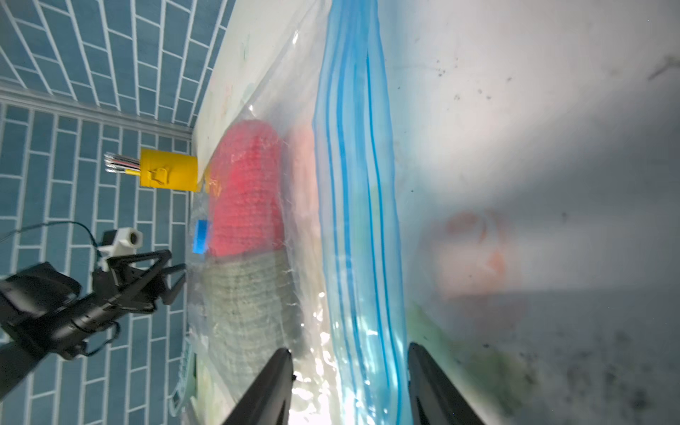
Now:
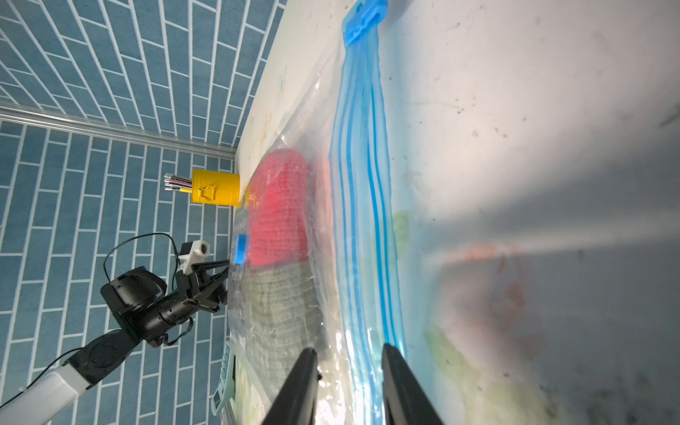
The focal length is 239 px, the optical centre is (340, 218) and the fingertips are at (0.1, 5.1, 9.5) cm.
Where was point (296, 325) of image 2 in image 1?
[269, 324]
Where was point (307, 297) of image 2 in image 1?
[283, 292]
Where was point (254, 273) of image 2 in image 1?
[217, 265]
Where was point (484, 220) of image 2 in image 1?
[465, 188]
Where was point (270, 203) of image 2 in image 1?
[235, 183]
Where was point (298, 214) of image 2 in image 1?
[271, 197]
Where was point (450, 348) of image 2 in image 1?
[428, 324]
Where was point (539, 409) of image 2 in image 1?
[519, 376]
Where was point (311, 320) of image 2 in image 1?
[287, 317]
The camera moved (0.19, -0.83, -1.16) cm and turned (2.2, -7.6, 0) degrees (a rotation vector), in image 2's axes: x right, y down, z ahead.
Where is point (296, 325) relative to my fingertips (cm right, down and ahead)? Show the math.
In image 1: (269, 324)
Lens distortion: small
Without the rotation = (269, 324) rotated by (-2.2, 7.6, 0) degrees = (301, 332)
Shift in y = 332 - 325 = 7 px, too small to triangulate
Depth by eye ~ 18.5 cm
Right of the camera ~ -3.4 cm
Down from the camera ~ 7.7 cm
From the fingertips = (right, down, depth) - fingertips = (-3.4, 7.7, 18.5) - (0.1, 5.1, 9.5) = (-3.5, 2.6, 9.0) cm
Would closing now pinch that exact spot? no
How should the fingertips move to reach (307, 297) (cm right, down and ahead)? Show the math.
In image 1: (283, 292)
Lens distortion: small
Without the rotation = (283, 292) rotated by (-2.2, 7.6, 0) degrees = (315, 300)
Shift in x = 315 - 307 = 8 px, too small to triangulate
Depth by eye ~ 18.3 cm
Right of the camera ~ -2.5 cm
Down from the camera ~ 5.6 cm
From the fingertips = (right, down, depth) - fingertips = (-2.5, 5.6, 18.3) - (0.1, 5.1, 9.5) = (-2.6, 0.5, 8.8) cm
Would closing now pinch that exact spot? no
